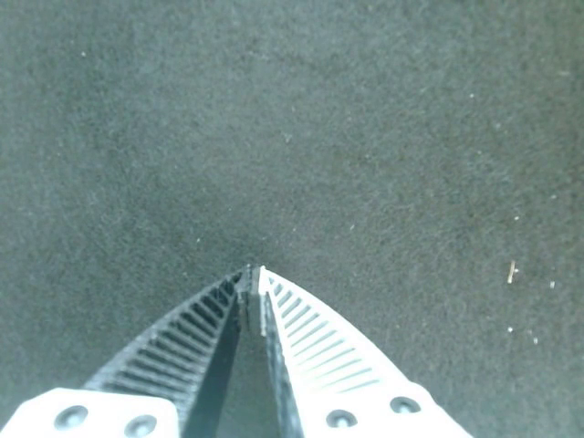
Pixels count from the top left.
Find the distance between the point at [249, 52] and the camera.
17.2 cm.
Find the distance between the point at [84, 77] and the camera.
18.0 cm.
Find the distance between the point at [420, 346] and the camera.
16.6 cm.
Find the distance between the point at [382, 330] and the camera.
16.7 cm.
Find the distance between the point at [19, 262] and the camera.
18.0 cm.
